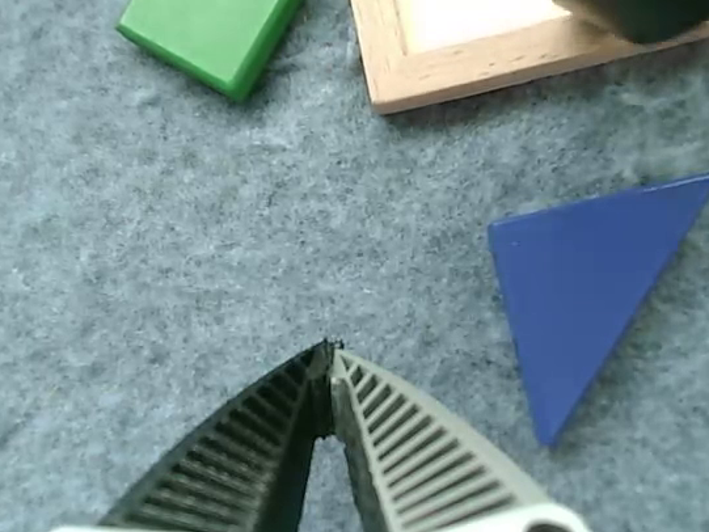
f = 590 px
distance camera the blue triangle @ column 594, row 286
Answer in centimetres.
11.7 centimetres.
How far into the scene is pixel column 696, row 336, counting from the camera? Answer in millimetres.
121 millimetres.
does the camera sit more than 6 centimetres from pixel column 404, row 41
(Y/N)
Y.
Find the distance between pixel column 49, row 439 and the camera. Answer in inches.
5.8 inches.
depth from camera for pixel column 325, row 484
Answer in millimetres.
132 millimetres.
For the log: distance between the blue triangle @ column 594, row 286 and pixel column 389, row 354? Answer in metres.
0.045 metres.
